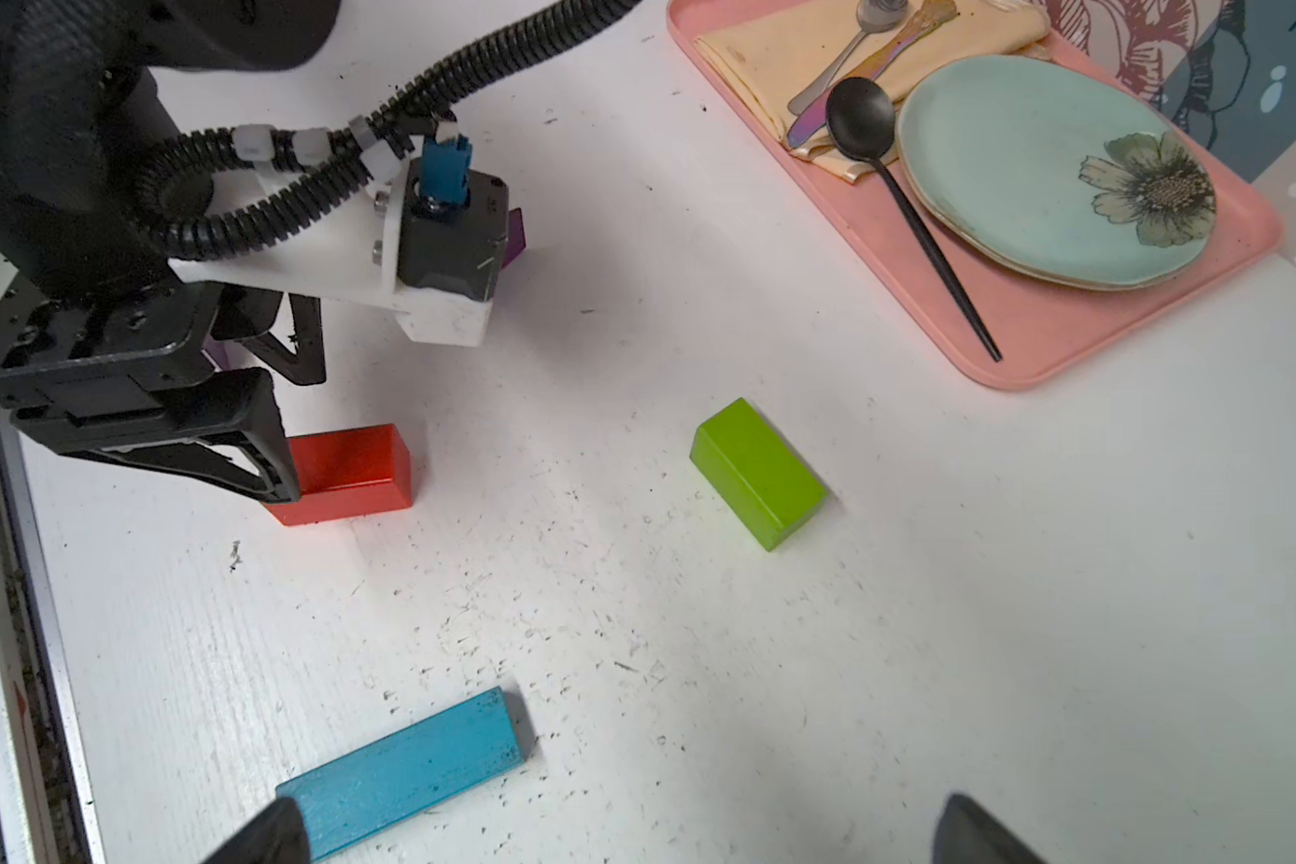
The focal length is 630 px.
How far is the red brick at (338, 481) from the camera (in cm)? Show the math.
Real size ≈ 3.9 cm
Edges: (331, 432), (344, 520)
Size in the image = sqrt((344 - 331)^2 + (520 - 432)^2) = 89 px
Depth = focal length * real size / size in the image = 630 * 3.9 / 89 = 27.6 cm
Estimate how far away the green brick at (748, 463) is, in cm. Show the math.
Real size ≈ 6.3 cm
Edges: (709, 418), (801, 525)
Size in the image = sqrt((801 - 709)^2 + (525 - 418)^2) = 141 px
Depth = focal length * real size / size in the image = 630 * 6.3 / 141 = 28.1 cm
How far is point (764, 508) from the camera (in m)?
0.285
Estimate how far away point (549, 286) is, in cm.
37.1
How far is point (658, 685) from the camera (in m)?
0.276
